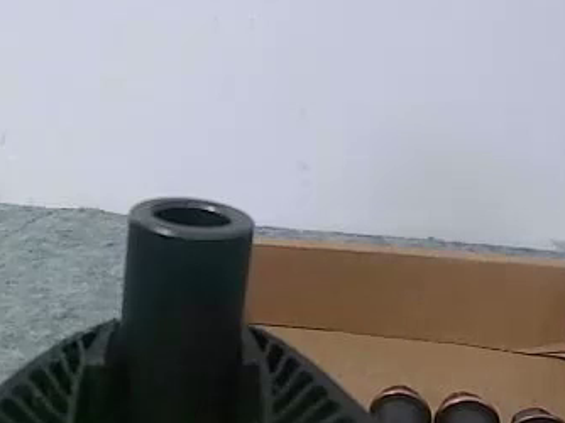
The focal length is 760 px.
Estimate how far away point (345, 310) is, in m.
0.348
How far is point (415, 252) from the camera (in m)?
0.334
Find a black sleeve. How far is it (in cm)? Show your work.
Position in the image: (188, 303)
Endpoints: (120, 322), (243, 331)
Span in pixels = √((243 - 120)² + (331 - 322)²) = 123 px
Physical span ≈ 1.9 cm
Depth = focal length · physical span / span in pixels = 760 · 1.9 / 123 = 11.7 cm
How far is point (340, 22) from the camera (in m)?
0.435
